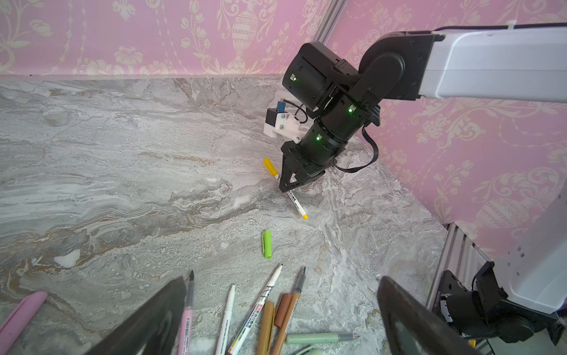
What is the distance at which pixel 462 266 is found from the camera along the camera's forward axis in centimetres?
51.6

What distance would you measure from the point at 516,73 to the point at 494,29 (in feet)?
0.145

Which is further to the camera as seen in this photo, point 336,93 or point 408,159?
point 408,159

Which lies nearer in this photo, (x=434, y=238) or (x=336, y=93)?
(x=336, y=93)

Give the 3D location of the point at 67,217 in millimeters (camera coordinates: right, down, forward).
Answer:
(-271, 52, 252)

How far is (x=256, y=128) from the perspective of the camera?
502mm

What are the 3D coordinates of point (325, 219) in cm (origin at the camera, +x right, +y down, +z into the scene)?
(9.3, 9.1, 42.2)

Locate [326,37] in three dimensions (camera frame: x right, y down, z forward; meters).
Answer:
(0.163, -0.466, 0.727)

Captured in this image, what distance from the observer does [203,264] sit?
0.283 meters

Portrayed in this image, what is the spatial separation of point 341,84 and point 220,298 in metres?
0.307

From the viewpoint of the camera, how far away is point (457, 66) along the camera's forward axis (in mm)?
191

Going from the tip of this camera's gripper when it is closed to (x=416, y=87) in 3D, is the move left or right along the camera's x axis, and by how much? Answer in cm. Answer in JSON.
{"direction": "right", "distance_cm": 14.3}

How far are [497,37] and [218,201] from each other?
1.248 ft

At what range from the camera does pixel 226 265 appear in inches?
11.60

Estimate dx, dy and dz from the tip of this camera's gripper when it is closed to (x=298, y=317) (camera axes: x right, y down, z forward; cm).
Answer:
(2.6, 14.7, 20.0)

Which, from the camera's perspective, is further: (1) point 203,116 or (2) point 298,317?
(1) point 203,116

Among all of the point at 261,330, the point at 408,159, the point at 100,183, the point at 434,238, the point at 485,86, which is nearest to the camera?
the point at 485,86

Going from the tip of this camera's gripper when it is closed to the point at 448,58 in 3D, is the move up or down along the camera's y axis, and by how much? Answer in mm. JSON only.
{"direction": "up", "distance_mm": 154}

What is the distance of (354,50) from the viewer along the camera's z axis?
690 millimetres

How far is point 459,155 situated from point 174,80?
79.4cm

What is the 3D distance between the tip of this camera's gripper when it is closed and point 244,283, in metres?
0.226

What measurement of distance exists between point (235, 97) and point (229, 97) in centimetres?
1.8

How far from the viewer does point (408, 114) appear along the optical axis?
0.631 meters

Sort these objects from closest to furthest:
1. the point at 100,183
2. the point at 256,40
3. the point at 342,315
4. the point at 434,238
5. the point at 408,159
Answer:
the point at 100,183
the point at 342,315
the point at 434,238
the point at 256,40
the point at 408,159

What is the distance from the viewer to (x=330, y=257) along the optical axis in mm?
373

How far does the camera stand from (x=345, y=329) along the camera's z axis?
310mm

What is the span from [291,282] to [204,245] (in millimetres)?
146
